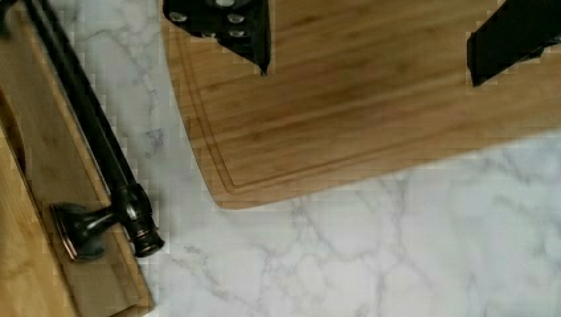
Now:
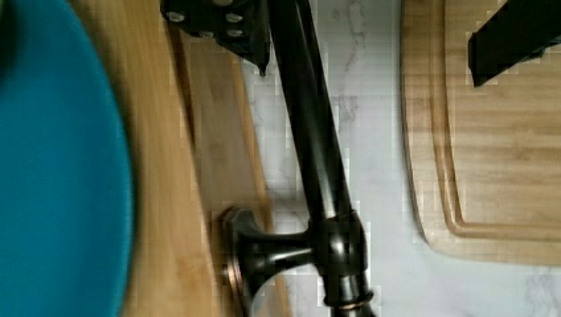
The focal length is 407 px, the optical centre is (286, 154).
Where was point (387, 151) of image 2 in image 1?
[186, 157]
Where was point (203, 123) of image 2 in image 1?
[34, 156]
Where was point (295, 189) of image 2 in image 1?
hidden
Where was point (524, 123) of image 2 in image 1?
[253, 118]
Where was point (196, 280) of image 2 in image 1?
[32, 232]
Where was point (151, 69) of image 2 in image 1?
out of view
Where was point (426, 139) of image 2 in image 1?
[202, 142]
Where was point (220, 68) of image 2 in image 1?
[54, 128]
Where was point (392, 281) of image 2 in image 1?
[209, 240]
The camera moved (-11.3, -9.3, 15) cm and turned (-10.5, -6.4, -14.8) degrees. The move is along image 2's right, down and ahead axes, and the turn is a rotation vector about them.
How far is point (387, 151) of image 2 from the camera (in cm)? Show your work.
Match in image 1: (186, 157)
Lens distortion: small
Without the rotation = (186, 157) rotated by (10.5, 6.4, 14.8) degrees = (243, 63)
Parallax in x = 243 - 387 = -144 px
Pixels from centre = 243 - 286 = -43 px
Depth = (focal length * move right - pixels from centre * move ahead) / parallax = (407 * (-11.3) - (-43) * 15) / (-144) = (-4599.1 - (-645)) / (-144) = -3954.1 / (-144) = 27.5 cm
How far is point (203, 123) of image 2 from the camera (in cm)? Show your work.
Match in image 1: (34, 156)
Lens distortion: small
Without the rotation = (34, 156) rotated by (10.5, 6.4, 14.8) degrees = (103, 26)
Parallax in x = 103 - 203 = -100 px
Pixels from centre = 103 - 286 = -183 px
Depth = (focal length * move right - pixels from centre * move ahead) / parallax = (407 * (-11.3) - (-183) * 15) / (-100) = (-4599.1 - (-2745)) / (-100) = -1854.1 / (-100) = 18.5 cm
